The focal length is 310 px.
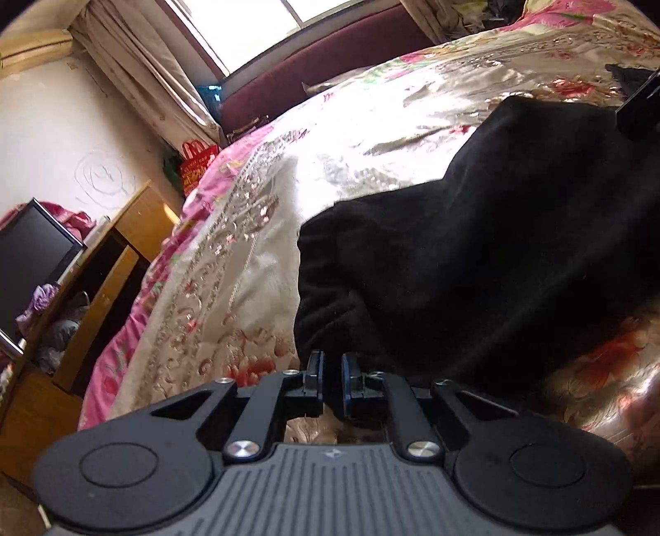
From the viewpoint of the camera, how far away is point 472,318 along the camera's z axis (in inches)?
5.95

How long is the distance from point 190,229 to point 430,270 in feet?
2.110

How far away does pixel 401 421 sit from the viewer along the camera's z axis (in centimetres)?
7.2

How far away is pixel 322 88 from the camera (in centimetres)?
163.8

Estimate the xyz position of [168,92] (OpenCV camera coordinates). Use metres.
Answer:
(-1.164, -1.383, 1.645)

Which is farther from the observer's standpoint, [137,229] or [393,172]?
[137,229]

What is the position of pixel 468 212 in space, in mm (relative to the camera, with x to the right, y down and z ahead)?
(82, -45, 168)

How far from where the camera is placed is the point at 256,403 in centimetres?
8.1

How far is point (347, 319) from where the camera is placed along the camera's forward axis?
16.8 centimetres

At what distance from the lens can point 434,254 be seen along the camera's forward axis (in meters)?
0.175

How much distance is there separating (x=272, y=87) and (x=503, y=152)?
82.66 inches

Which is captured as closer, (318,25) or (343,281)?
(343,281)

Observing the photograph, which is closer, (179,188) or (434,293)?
(434,293)

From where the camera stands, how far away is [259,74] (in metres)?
1.791

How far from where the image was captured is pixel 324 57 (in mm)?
1643

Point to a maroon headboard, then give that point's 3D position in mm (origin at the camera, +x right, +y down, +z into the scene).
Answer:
[330, 70], at (-10, -1444, 1690)

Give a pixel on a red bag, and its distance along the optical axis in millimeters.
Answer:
(198,165), 1938 millimeters

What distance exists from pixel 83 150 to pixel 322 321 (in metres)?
2.159

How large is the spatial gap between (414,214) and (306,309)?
101 mm
